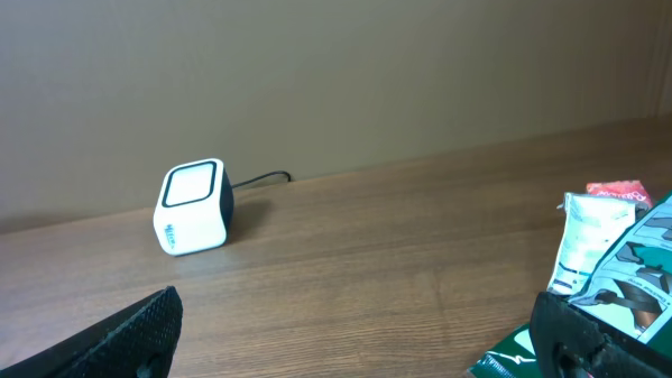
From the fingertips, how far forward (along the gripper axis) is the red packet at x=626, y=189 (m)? Approx. 0.277m.
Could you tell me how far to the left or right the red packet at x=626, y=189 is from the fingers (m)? Right: 0.290m.
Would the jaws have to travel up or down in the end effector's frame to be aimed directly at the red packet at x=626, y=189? Down.
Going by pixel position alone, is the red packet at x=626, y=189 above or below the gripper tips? Above.
